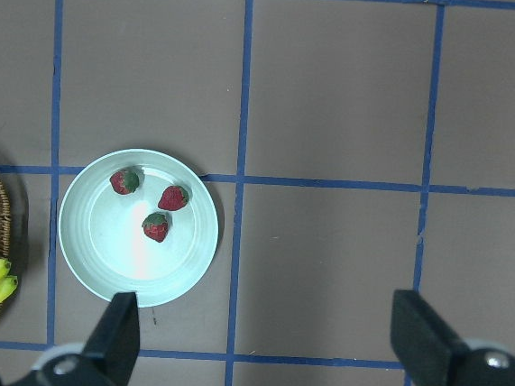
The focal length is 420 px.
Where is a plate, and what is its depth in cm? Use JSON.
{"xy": [100, 253], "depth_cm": 54.5}
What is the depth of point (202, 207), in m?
0.53
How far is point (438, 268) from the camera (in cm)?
55.3
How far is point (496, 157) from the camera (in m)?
0.54
